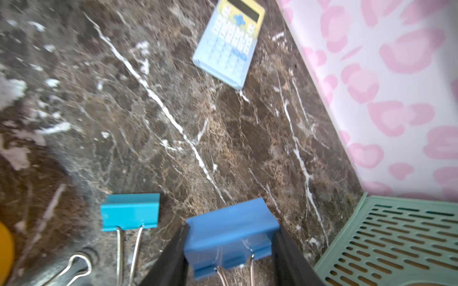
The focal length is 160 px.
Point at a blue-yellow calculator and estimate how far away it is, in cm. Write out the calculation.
Pixel: (225, 51)
Edge pixels: (204, 31), (254, 47)
Size in pixels = sqrt((254 - 204)**2 + (47 - 31)**2) = 52 px
Physical size ~ 8.4 cm
Distance from the camera = focal length * physical size / size in pixels = 160 * 8.4 / 52 = 25.8 cm
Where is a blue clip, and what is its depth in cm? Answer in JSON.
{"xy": [229, 233], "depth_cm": 8.6}
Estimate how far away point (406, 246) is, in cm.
21.9
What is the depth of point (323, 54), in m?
0.338
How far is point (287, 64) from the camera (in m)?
0.313
